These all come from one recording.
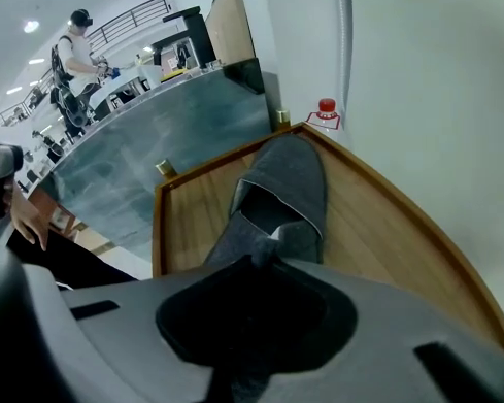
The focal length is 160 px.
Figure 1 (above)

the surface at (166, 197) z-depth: 24.6cm
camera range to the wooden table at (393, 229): 13.7cm
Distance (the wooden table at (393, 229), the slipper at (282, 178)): 13.9cm
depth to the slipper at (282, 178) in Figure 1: 14.8cm
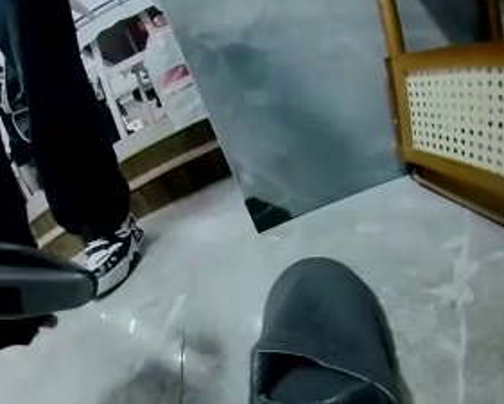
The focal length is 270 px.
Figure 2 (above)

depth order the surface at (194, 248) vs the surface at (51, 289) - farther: the surface at (194, 248)
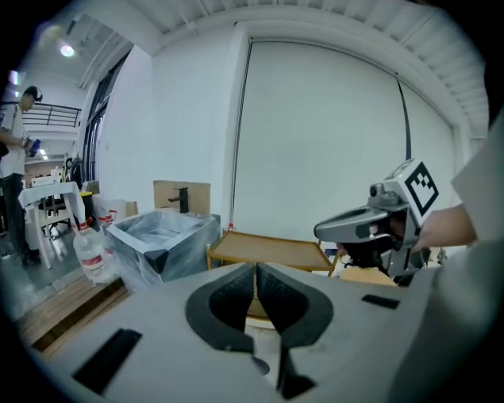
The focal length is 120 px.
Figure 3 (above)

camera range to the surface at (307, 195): 87.9cm
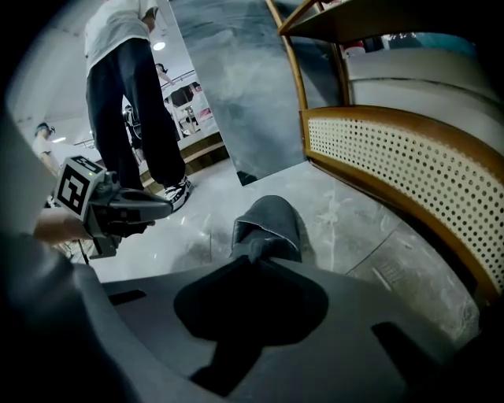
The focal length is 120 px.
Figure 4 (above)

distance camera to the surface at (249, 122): 32.8cm
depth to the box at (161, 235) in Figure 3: 65.9cm
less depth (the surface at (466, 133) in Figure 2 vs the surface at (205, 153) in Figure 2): the surface at (466, 133) in Figure 2
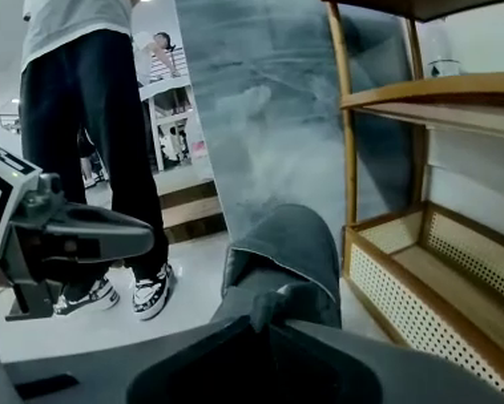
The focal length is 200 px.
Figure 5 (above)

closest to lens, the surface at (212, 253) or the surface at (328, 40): the surface at (328, 40)
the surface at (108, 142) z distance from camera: 44.6cm
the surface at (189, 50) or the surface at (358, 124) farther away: the surface at (358, 124)
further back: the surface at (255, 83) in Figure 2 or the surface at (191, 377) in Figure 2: the surface at (255, 83) in Figure 2
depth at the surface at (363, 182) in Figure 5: 43.3cm
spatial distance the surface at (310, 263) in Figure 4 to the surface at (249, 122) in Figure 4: 38.6cm
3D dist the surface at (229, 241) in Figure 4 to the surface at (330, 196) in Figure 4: 27.0cm
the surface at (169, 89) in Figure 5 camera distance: 152.5cm
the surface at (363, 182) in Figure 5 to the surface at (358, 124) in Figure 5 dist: 13.5cm
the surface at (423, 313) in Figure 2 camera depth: 18.6cm
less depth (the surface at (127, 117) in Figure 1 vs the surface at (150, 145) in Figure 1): the surface at (127, 117) in Figure 1
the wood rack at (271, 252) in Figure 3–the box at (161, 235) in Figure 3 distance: 70.8cm
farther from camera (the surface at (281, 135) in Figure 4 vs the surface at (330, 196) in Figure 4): the surface at (281, 135) in Figure 4
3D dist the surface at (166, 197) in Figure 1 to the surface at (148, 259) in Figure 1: 36.8cm
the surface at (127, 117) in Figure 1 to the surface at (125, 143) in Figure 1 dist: 4.6cm
